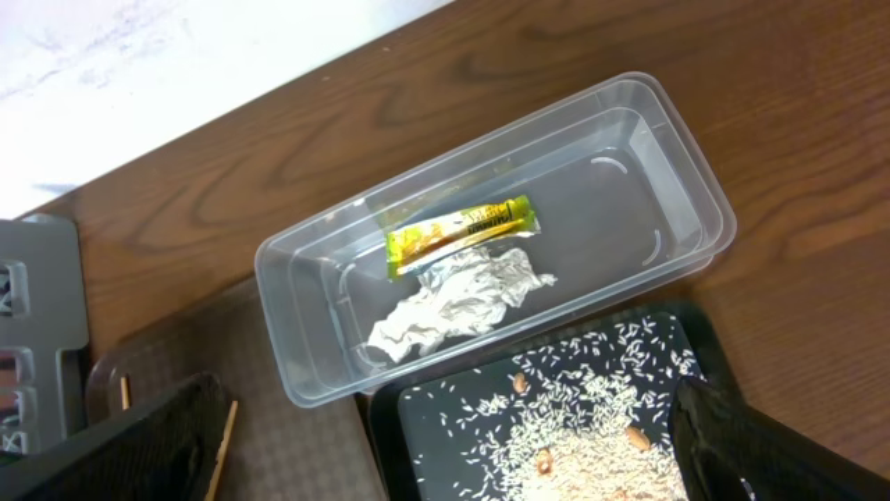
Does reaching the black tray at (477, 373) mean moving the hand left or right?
Right
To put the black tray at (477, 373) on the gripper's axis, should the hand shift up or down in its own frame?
Down
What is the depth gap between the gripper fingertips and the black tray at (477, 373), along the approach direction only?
9.4 inches
